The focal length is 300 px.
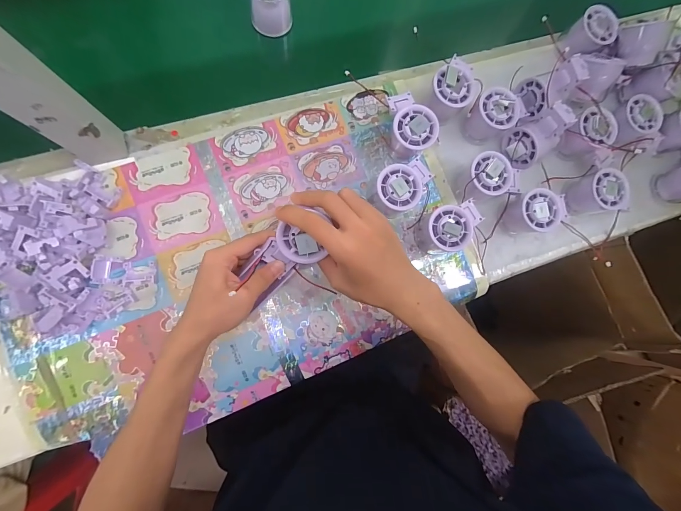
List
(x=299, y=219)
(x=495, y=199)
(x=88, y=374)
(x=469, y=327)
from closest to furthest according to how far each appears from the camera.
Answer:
(x=299, y=219) < (x=469, y=327) < (x=88, y=374) < (x=495, y=199)

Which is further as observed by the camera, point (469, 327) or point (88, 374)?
point (88, 374)

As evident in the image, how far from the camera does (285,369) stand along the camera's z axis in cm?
39.4

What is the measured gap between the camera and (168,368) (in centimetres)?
28.6

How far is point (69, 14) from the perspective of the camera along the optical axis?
17.30 inches

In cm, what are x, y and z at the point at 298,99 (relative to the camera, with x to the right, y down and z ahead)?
(-6.0, -22.1, 43.0)

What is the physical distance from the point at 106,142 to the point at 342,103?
0.972 ft

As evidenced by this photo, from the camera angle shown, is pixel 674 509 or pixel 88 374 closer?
pixel 88 374

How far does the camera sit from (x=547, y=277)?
743 millimetres

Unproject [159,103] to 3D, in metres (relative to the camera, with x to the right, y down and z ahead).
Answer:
(-0.353, -0.297, 0.592)

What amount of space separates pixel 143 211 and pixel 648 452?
1129 mm

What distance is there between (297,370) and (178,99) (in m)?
0.58

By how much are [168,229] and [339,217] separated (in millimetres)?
239

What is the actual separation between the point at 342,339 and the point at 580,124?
44.7 cm

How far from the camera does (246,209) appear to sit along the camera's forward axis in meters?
0.40

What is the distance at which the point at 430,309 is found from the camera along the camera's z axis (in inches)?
11.54

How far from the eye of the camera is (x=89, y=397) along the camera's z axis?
35.6 cm

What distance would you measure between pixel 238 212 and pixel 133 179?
13.1 cm

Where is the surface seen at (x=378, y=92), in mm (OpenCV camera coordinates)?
(54, -236, 439)

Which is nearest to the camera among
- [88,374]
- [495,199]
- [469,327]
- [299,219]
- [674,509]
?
[299,219]

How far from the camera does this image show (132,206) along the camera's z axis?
0.38 meters

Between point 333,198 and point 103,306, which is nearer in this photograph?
point 333,198

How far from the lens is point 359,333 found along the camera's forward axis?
409 millimetres
